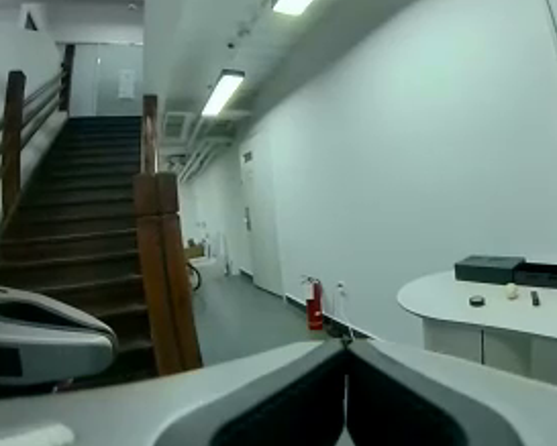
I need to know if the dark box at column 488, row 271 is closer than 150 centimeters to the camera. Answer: yep
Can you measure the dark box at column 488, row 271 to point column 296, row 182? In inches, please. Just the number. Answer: 85.0
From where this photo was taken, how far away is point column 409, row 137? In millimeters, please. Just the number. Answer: 1545
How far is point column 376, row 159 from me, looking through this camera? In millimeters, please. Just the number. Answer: 1839
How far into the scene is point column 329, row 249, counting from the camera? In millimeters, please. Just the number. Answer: 2548
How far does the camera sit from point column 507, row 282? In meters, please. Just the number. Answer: 0.893
